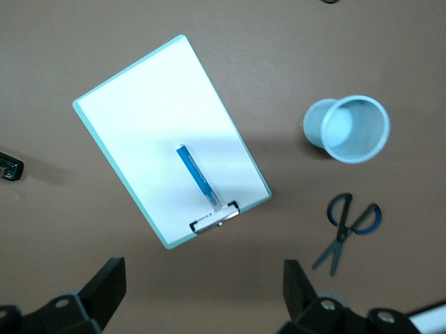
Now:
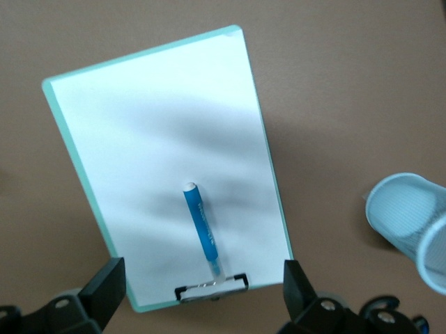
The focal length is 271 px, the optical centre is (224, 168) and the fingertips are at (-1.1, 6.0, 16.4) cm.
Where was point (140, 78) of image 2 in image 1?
[130, 85]
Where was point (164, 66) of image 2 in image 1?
[143, 73]
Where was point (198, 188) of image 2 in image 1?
[185, 146]
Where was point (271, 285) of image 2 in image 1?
[256, 204]
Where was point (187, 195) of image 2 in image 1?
[179, 152]
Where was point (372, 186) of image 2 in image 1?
[303, 115]
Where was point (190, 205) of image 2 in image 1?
[183, 158]
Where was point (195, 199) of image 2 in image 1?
[185, 153]
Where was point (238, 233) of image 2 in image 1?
[221, 170]
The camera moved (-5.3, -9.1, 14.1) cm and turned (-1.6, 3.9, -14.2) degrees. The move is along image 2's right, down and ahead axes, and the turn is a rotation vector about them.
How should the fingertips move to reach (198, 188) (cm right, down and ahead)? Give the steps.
In image 1: (185, 146)
Lens distortion: small
With the camera's turn undone = (185, 146) rotated by (1.6, -3.9, 14.2) degrees = (174, 127)
Parallax in y = 127 − 188 = -61 px
Pixels from centre = 127 − 168 = -41 px
Depth = (focal length × move down − pixels from centre × move ahead) ÷ parallax = (271 × (-9.1) − (-41) × 14.1) ÷ (-61) = (-2466.1 − (-578.1)) ÷ (-61) = -1888 ÷ (-61) = 31.0 cm
Right of the camera = (x − centre x) × depth ÷ focal length = (198 − 224) × 31.0 ÷ 271 = -3.0 cm
Down from the camera = (y − centre y) × depth ÷ focal length = (188 − 168) × 31.0 ÷ 271 = 2.3 cm
Offset = (right, down, depth) − fingertips = (-3.0, 2.3, 31.0) − (-1.1, 6.0, 16.4) = (-1.9, -3.7, 14.6) cm
If I closed now, would that point be between the fingertips? no
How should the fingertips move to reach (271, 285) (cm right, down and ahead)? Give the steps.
In image 1: (256, 204)
Lens distortion: small
With the camera's turn undone = (256, 204) rotated by (1.6, -3.9, 14.2) degrees = (229, 201)
Parallax in y = 201 − 285 = -84 px
Pixels from centre = 201 − 168 = 33 px
Depth = (focal length × move down − pixels from centre × move ahead) ÷ parallax = (271 × (-9.1) − 33 × 14.1) ÷ (-84) = (-2466.1 − 465.3) ÷ (-84) = -2931.4 ÷ (-84) = 34.9 cm
Right of the camera ≈ 6.1 cm
Down from the camera ≈ 15.3 cm
Offset = (right, down, depth) − fingertips = (6.1, 15.3, 34.9) − (-1.1, 6.0, 16.4) = (7.2, 9.3, 18.5) cm
If I closed now, would that point be between the fingertips? no
